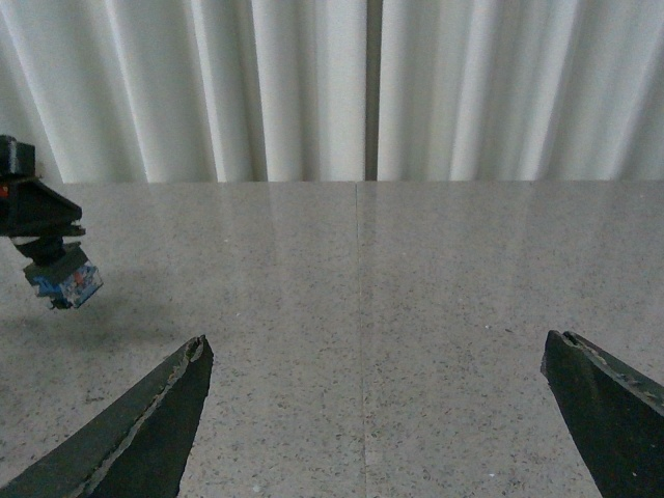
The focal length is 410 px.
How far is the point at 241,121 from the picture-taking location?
652mm

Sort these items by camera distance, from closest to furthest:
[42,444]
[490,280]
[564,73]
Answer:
[42,444], [490,280], [564,73]

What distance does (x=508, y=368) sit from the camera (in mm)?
308

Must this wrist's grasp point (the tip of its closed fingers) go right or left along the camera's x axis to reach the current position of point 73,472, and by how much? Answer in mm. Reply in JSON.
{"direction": "left", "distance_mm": 46}

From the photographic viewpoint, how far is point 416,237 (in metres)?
0.491

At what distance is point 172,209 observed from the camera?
568 millimetres

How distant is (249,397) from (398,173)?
1.572 ft

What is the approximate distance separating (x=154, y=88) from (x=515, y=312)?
574 mm

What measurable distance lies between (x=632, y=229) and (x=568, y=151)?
0.700 ft

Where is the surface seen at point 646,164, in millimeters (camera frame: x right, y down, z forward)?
(507, -145, 660)

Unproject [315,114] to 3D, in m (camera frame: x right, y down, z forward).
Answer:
(-0.026, -0.219, 0.650)

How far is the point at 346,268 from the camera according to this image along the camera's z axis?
1.421ft

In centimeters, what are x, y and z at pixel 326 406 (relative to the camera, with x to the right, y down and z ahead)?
(-0.4, 10.4, 28.1)

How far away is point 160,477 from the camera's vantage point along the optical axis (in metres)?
0.076

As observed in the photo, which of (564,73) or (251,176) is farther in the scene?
(251,176)

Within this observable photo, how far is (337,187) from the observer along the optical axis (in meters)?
0.627

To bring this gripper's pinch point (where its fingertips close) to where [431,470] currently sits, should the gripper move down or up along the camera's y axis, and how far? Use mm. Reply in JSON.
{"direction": "down", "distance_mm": 105}

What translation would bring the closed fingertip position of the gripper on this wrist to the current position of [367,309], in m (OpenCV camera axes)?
(0.024, 0.028, 0.271)

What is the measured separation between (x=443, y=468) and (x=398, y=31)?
53.2cm

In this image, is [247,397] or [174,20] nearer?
[247,397]

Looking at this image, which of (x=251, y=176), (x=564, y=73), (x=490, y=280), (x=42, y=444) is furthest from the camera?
(x=251, y=176)

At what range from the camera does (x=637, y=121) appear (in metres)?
0.619

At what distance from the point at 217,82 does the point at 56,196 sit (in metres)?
0.381

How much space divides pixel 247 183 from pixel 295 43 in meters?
0.215

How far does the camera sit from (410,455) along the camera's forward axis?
249 millimetres

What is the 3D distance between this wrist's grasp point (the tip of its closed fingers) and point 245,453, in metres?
0.191

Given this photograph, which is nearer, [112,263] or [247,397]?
[247,397]
